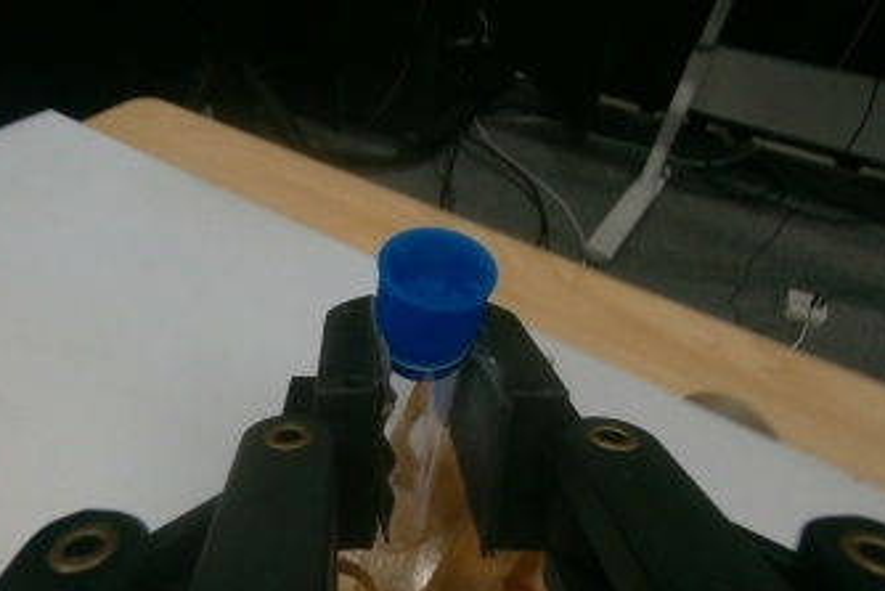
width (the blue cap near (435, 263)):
15 mm
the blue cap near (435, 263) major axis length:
22 mm
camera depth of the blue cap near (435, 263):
83 mm
